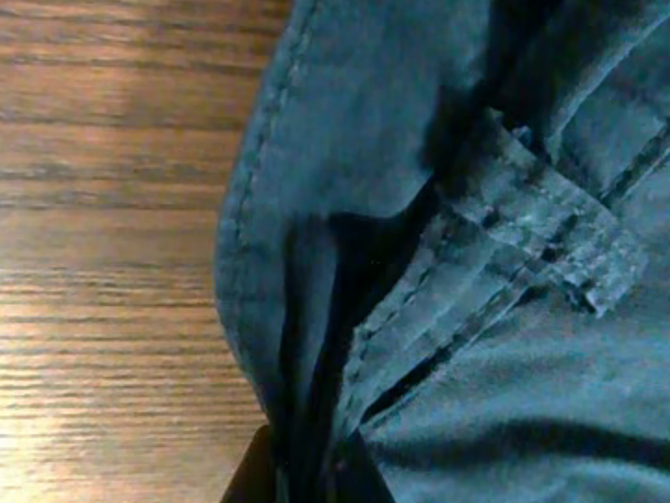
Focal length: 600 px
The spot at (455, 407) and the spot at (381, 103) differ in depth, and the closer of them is the spot at (381, 103).
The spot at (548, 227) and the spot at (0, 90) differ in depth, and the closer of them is the spot at (0, 90).
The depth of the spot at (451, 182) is 95 millimetres.
